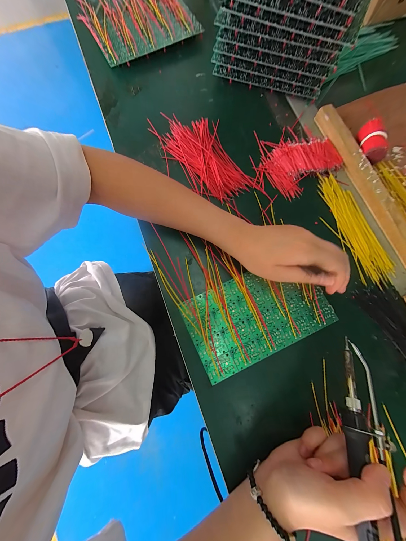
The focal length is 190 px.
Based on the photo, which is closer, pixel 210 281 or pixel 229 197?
pixel 210 281

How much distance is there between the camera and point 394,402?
0.231 metres

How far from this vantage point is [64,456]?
0.628 ft

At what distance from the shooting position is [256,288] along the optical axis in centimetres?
24.3

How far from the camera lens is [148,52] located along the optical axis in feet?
1.061

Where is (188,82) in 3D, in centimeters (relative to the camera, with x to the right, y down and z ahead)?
(-2.6, -33.2, 33.2)

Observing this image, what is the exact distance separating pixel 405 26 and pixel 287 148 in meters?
0.435

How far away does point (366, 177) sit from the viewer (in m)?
0.270

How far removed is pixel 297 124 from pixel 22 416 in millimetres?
495

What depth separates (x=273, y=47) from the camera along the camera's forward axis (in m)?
0.264

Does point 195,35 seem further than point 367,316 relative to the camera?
Yes

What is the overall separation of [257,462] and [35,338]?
27.7 centimetres

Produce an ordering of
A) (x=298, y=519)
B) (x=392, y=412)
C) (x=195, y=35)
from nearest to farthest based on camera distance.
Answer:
(x=298, y=519) → (x=392, y=412) → (x=195, y=35)

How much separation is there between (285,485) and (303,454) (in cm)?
3.8

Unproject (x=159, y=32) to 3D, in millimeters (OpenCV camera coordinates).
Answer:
(-76, -420, 331)

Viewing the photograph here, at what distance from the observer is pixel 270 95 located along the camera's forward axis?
317mm

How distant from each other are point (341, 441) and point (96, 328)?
14.16 inches

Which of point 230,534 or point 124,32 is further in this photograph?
point 124,32

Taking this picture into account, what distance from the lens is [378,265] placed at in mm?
261

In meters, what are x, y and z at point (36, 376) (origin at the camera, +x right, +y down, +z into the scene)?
(-0.162, 0.103, 0.182)

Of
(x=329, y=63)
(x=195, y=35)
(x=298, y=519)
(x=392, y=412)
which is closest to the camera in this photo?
(x=298, y=519)

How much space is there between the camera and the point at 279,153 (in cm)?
29.0

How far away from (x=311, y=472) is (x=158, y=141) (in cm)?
44.2
